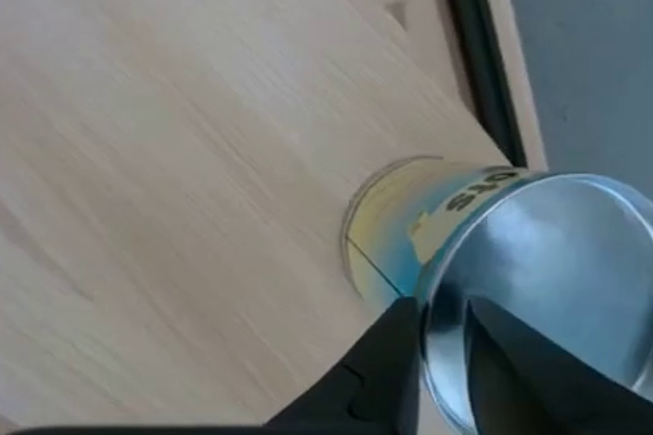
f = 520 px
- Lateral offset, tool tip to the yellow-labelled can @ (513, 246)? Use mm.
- 16 mm right
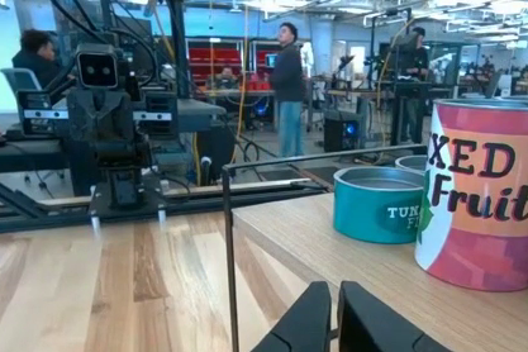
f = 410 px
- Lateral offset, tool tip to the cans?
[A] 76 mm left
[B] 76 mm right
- [B] 76 mm right
